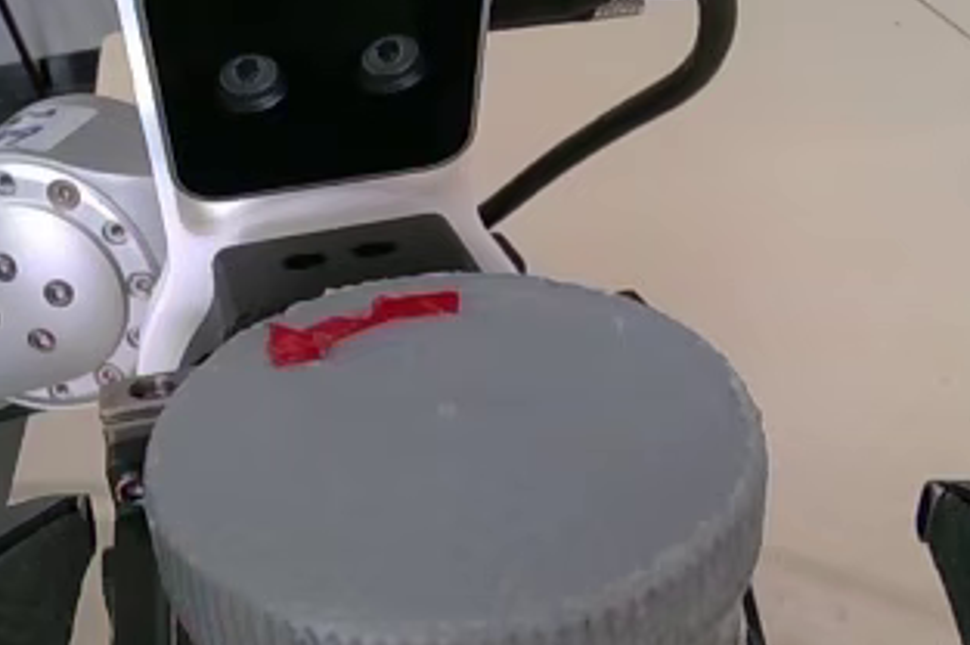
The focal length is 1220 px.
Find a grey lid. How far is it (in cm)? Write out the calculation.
Location: (488, 513)
Edge pixels: (150, 500), (763, 500)
Apparent size = 763 − 150 = 613 px
Real size ≈ 4.2 cm
Distance = focal length × real size ÷ apparent size = 1220 × 4.2 ÷ 613 = 8.4 cm
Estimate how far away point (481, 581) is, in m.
0.075
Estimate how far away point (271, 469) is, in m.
0.085
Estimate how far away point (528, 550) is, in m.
0.077
